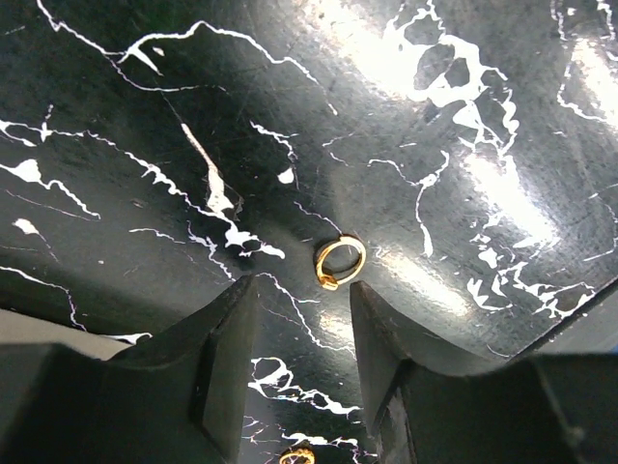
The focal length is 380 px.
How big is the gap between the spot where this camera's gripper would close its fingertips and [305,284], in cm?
1.8

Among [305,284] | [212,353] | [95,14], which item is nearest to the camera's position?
[212,353]

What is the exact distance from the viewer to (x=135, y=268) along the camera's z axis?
0.14 m

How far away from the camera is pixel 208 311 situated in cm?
10.0

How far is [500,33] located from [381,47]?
42 mm

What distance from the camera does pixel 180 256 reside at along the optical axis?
0.479ft

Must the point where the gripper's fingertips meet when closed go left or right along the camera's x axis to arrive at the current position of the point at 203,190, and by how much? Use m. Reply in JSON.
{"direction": "left", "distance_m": 0.036}

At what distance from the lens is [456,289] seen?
0.19 metres

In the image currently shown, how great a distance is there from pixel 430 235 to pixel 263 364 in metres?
0.10

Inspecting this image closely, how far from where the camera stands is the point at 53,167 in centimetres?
11.8

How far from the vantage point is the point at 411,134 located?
0.14 m

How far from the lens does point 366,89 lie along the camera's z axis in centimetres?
12.6

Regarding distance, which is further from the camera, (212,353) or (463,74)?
(463,74)

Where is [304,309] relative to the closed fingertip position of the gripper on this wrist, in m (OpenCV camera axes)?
(-0.001, 0.015, 0.026)

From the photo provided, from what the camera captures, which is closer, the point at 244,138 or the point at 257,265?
the point at 244,138

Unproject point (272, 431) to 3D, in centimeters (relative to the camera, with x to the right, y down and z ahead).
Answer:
(-2.3, 11.8, 22.5)

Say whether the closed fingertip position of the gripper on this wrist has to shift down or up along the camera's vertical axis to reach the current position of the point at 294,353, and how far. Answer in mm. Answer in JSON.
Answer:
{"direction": "down", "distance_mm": 40}

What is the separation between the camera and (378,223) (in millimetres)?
158

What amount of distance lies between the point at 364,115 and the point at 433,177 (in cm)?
4.1

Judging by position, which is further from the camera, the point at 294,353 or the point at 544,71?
the point at 294,353

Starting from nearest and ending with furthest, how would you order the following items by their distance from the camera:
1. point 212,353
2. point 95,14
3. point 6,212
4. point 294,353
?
point 212,353 → point 95,14 → point 6,212 → point 294,353

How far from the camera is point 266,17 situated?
10.9 cm

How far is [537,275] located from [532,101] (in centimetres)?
9.9

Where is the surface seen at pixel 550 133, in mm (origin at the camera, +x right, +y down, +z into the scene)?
(98, -41, 152)

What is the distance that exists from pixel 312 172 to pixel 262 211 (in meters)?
0.02

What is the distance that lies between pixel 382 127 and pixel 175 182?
0.08 metres

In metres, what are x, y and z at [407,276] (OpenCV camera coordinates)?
(0.046, 0.020, 0.178)
